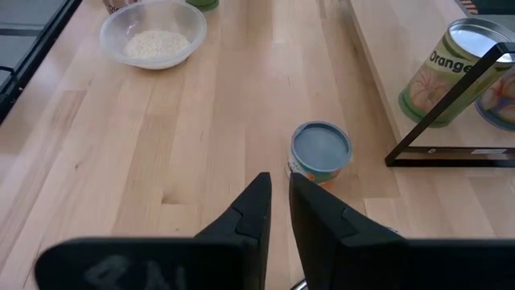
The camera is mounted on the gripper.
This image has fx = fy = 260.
(1) Tell me whether the small can at x=320, y=147 has to head closer to the camera or farther from the camera to reach the black frame rail at x=504, y=47.
Solution: closer
(2) Is the small can at x=320, y=147 down or up from the black frame rail at x=504, y=47, going by the image?
Solution: down
(3) What horizontal direction, left or right, takes the small can at x=320, y=147 to the black frame rail at x=504, y=47 in this picture?
Solution: right
